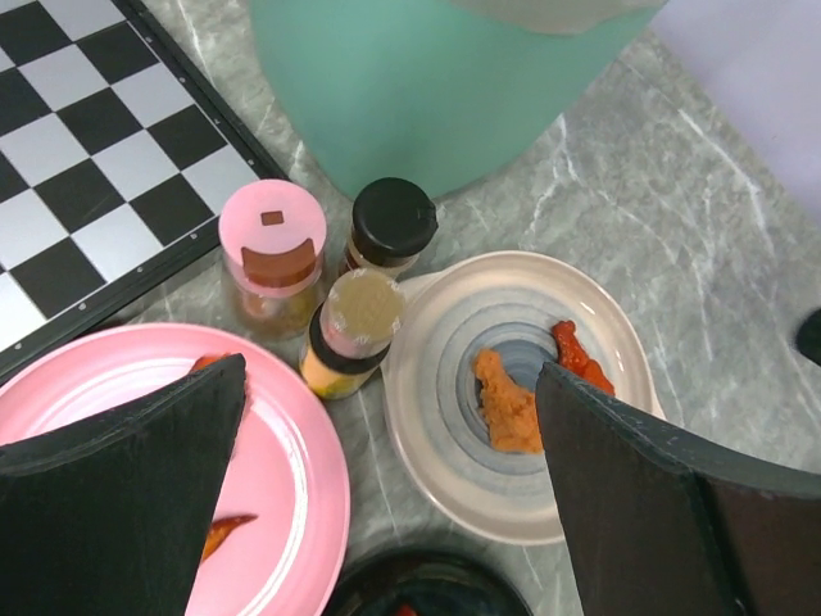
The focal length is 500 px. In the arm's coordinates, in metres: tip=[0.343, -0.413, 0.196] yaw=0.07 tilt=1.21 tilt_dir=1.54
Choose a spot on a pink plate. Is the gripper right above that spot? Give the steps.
Pink plate: at (277, 565)
Spot straight below the gripper: (333, 419)
Gap right in the picture ≈ -0.023 m
Gap up in the picture ≈ -0.079 m
Picture right, in the arm's axes = (cos(yaw), sin(yaw)) = (cos(0.07), sin(0.07)) = (0.998, 0.070)
Picture up, in the arm's axes = (-sin(yaw), cos(yaw)) = (-0.070, 0.998)
Move = gap right · picture right + gap up · picture up = -0.023 · (0.998, 0.070) + (-0.079) · (-0.070, 0.998) = (-0.017, -0.080) m
Target = tip + move = (0.343, -0.413) + (-0.017, -0.080) = (0.326, -0.493) m
Distance to move = √((-0.017)² + (-0.080)²) = 0.082 m
Lined up (within 0.02 m)? 0.082 ≥ 0.02, so no
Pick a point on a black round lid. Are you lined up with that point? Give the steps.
Black round lid: at (394, 214)
Spot straight below the gripper: (333, 419)
Gap right in the picture ≈ 0.014 m
Gap up in the picture ≈ 0.088 m
Picture right, in the arm's axes = (cos(yaw), sin(yaw)) = (cos(0.07), sin(0.07)) = (0.998, 0.070)
Picture up, in the arm's axes = (-sin(yaw), cos(yaw)) = (-0.070, 0.998)
Move = gap right · picture right + gap up · picture up = 0.014 · (0.998, 0.070) + 0.088 · (-0.070, 0.998) = (0.008, 0.089) m
Target = tip + move = (0.343, -0.413) + (0.008, 0.089) = (0.351, -0.324) m
Distance to move = √(0.008² + 0.089²) = 0.089 m
Lined up (within 0.02 m)? 0.089 ≥ 0.02, so no
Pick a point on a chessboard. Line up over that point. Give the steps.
Chessboard: at (123, 150)
Spot straight below the gripper: (333, 419)
Gap right in the picture ≈ -0.136 m
Gap up in the picture ≈ 0.153 m
Picture right, in the arm's axes = (cos(yaw), sin(yaw)) = (cos(0.07), sin(0.07)) = (0.998, 0.070)
Picture up, in the arm's axes = (-sin(yaw), cos(yaw)) = (-0.070, 0.998)
Move = gap right · picture right + gap up · picture up = -0.136 · (0.998, 0.070) + 0.153 · (-0.070, 0.998) = (-0.146, 0.143) m
Target = tip + move = (0.343, -0.413) + (-0.146, 0.143) = (0.197, -0.270) m
Distance to move = √((-0.146)² + 0.143²) = 0.204 m
Already lined up (within 0.02 m)? 0.204 ≥ 0.02, so no
